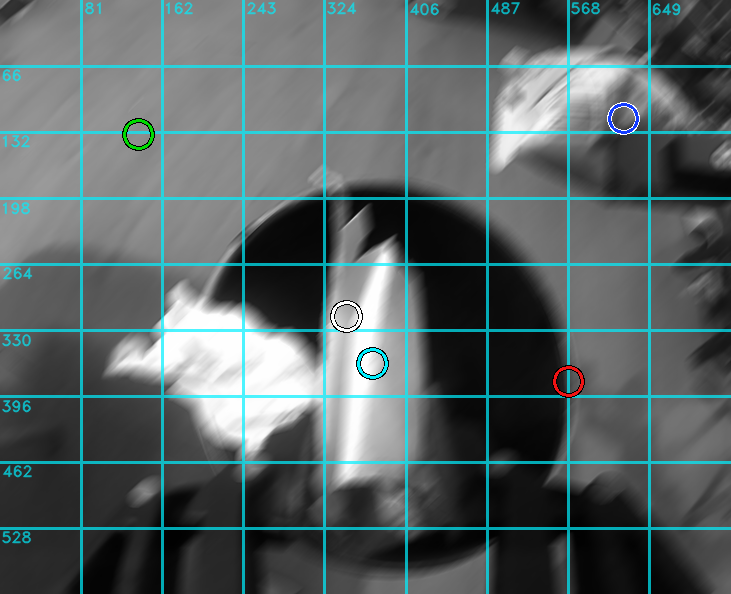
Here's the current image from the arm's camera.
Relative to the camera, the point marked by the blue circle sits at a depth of 7 centimetres.
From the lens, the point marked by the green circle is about 51 centimetres away.
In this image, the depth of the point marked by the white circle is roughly 12 centimetres.
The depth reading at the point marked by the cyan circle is 11 centimetres.
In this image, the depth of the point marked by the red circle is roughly 22 centimetres.
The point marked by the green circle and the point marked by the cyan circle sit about 67 centimetres from each other.
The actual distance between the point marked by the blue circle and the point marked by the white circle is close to 11 centimetres.
